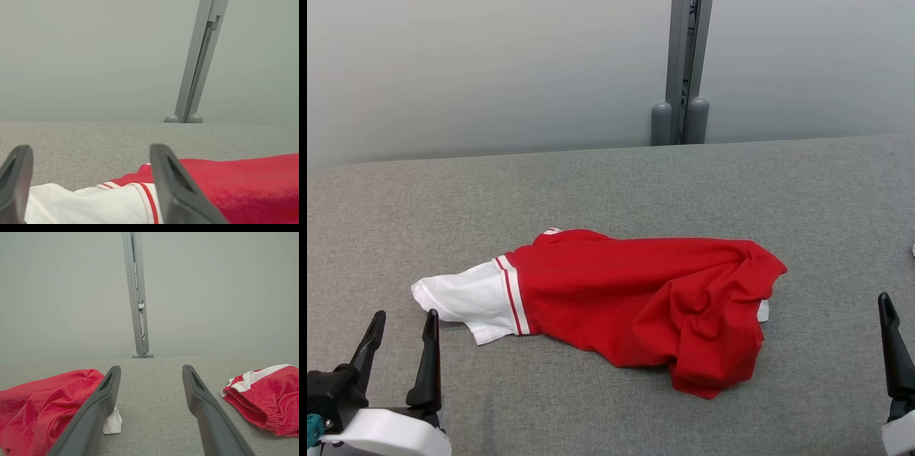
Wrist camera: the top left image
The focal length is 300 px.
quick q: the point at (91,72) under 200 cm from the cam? Yep.
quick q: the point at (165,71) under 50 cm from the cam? Nope.
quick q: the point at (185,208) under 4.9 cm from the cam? Nope.
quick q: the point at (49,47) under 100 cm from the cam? Yep.
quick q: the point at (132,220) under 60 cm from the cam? Yep.
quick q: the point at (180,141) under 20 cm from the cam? Nope.
